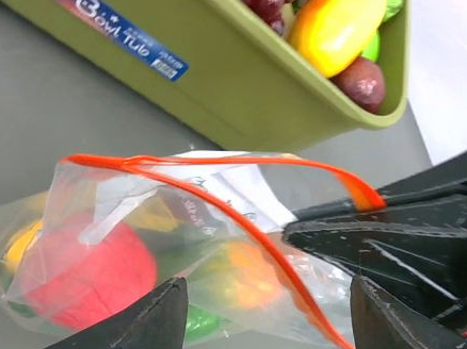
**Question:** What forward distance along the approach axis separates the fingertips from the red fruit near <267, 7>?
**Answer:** Approximately 20.1cm.

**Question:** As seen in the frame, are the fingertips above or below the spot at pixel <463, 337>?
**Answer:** Above.

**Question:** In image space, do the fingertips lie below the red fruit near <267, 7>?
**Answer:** Yes.

